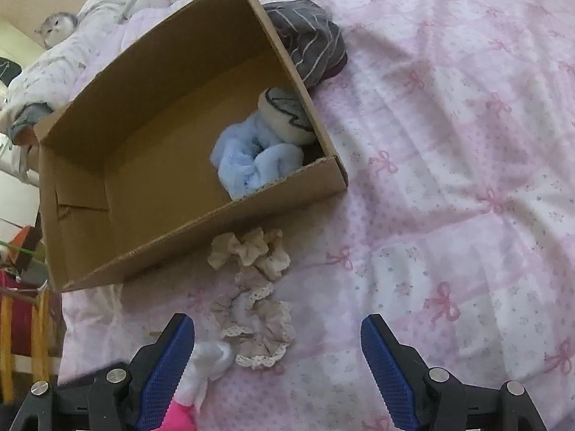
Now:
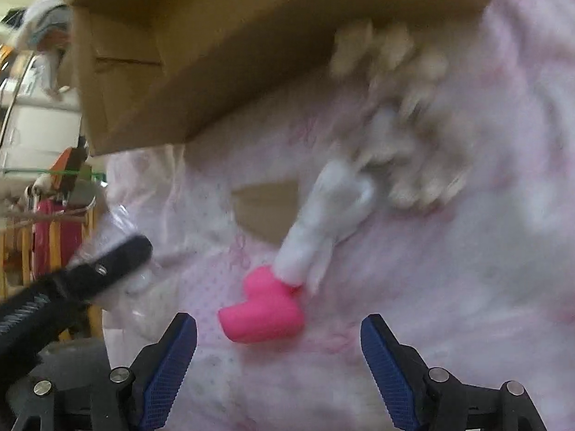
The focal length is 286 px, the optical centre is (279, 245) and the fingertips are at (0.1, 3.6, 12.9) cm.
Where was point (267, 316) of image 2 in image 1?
[171, 423]
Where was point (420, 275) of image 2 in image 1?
[264, 406]
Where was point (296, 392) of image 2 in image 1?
out of view
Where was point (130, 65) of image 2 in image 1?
[84, 212]
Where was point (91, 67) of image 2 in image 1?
[54, 213]
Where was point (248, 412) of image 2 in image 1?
out of view
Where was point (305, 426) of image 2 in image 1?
out of view
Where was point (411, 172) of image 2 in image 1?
[254, 343]
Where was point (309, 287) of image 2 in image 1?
[196, 407]
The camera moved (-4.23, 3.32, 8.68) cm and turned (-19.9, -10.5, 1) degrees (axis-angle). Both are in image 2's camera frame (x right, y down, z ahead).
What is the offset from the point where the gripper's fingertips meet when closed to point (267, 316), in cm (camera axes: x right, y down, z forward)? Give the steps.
In image 1: (171, 423)
Lens distortion: too large to triangulate
Depth ~ 14.5 cm
Right of the camera = (x - centre x) * depth / focal length = (267 - 279) * 14.5 / 286 = -0.6 cm
Down from the camera = (y - centre y) * depth / focal length = (316 - 245) * 14.5 / 286 = 3.6 cm
From the fingertips = (right, down, depth) - fingertips = (-0.6, 3.6, 14.5) - (0.1, 3.6, 12.9) = (-0.7, 0.0, 1.6) cm
Is that point where the fingertips would close? no
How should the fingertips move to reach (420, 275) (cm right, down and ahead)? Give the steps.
In image 1: (264, 406)
Lens distortion: too large to triangulate
Depth ~ 12.8 cm
Right of the camera ~ 6.9 cm
Down from the camera ~ 1.5 cm
From the fingertips = (right, down, depth) - fingertips = (6.9, 1.5, 12.8) - (0.1, 3.6, 12.9) = (6.8, -2.1, -0.1) cm
Is that point where the fingertips would close? no
